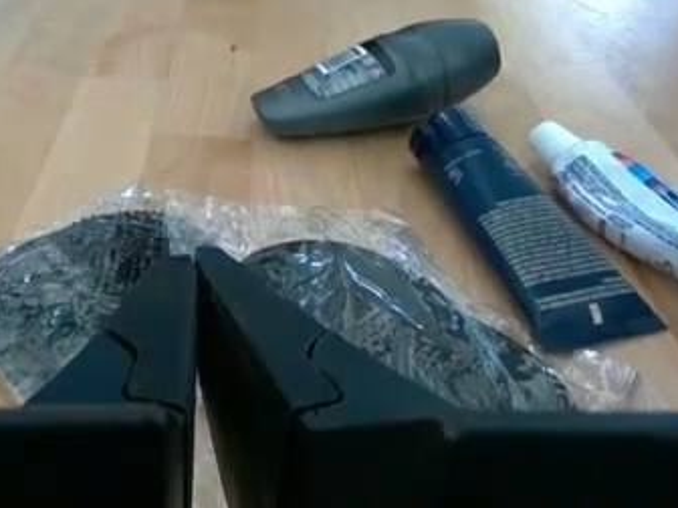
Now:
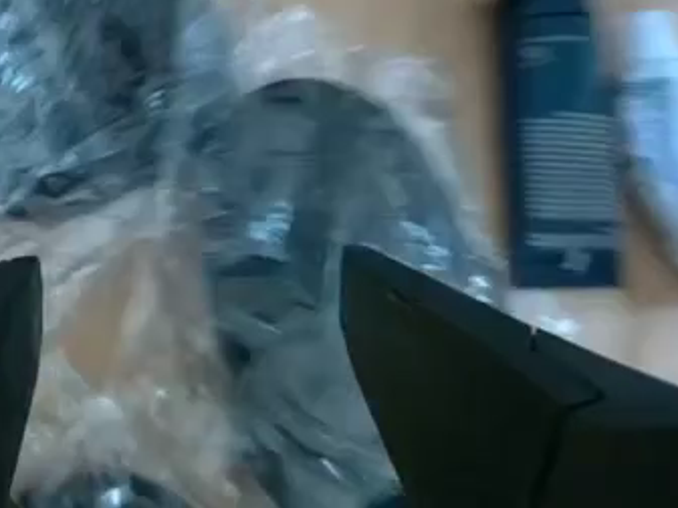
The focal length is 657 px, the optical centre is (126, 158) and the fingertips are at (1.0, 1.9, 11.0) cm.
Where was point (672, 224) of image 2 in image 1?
[662, 256]
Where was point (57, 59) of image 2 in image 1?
[84, 280]
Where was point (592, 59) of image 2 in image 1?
[498, 160]
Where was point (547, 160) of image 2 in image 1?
[513, 239]
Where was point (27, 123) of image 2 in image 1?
[69, 324]
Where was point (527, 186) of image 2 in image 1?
[512, 264]
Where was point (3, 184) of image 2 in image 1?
[52, 364]
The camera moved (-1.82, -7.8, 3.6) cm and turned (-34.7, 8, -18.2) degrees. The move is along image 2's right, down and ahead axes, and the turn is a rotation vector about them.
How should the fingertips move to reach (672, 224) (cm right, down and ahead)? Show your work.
In image 1: (662, 256)
Lens distortion: small
Without the rotation = (662, 256) rotated by (34.7, -8, 18.2) degrees = (543, 0)
Parallax in y = 0 - 224 = -224 px
Pixels from centre = 0 - 158 = -158 px
Depth = (focal length * move down - pixels from centre * move ahead) / parallax = (657 * (-7.8) - (-158) * 3.6) / (-224) = (-5124.6 - (-568.8)) / (-224) = -4555.8 / (-224) = 20.3 cm
Right of the camera ≈ 17.2 cm
Down from the camera ≈ 2.1 cm
Offset = (right, down, depth) - fingertips = (17.2, 2.1, 20.3) - (1.0, 1.9, 11.0) = (16.2, 0.2, 9.3) cm
If I closed now, would that point be between the fingertips? no
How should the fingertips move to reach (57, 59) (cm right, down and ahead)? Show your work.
In image 1: (84, 280)
Lens distortion: small
Without the rotation = (84, 280) rotated by (34.7, -8, 18.2) degrees = (10, -171)
Parallax in y = -171 - 59 = -230 px
Pixels from centre = -171 - 158 = -329 px
Depth = (focal length * move down - pixels from centre * move ahead) / parallax = (657 * (-7.8) - (-329) * 3.6) / (-230) = (-5124.6 - (-1184.4)) / (-230) = -3940.2 / (-230) = 17.1 cm
Right of the camera = (x - centre x) * depth / focal length = (57 - 126) * 17.1 / 657 = -1.8 cm
Down from the camera = (y - centre y) * depth / focal length = (59 - 158) * 17.1 / 657 = -2.6 cm
Offset = (right, down, depth) - fingertips = (-1.8, -2.6, 17.1) - (1.0, 1.9, 11.0) = (-2.8, -4.5, 6.1) cm
If I closed now, would that point be between the fingertips? no
